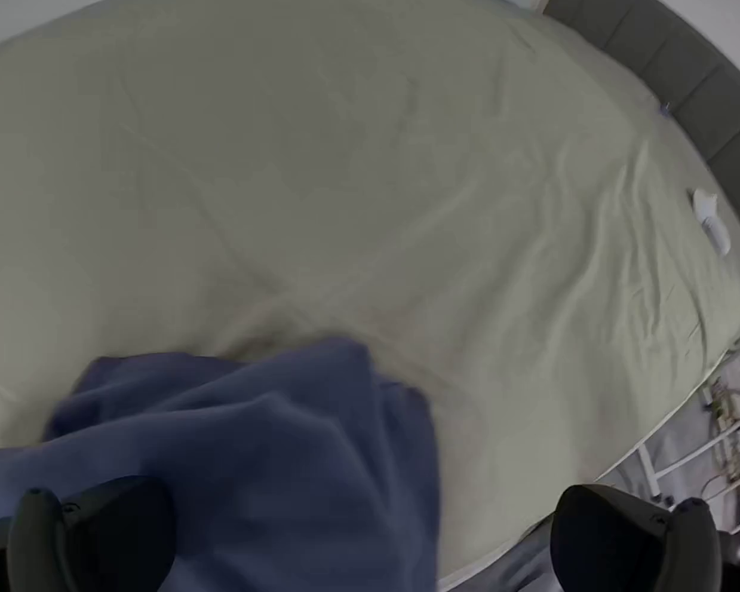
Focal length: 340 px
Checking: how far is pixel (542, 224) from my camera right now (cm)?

26 centimetres

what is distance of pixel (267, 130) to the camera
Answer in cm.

24 centimetres

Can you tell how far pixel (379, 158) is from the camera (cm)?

25 centimetres

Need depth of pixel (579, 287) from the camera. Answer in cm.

24 centimetres

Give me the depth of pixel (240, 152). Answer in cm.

22 centimetres

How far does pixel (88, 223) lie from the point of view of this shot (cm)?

17 centimetres

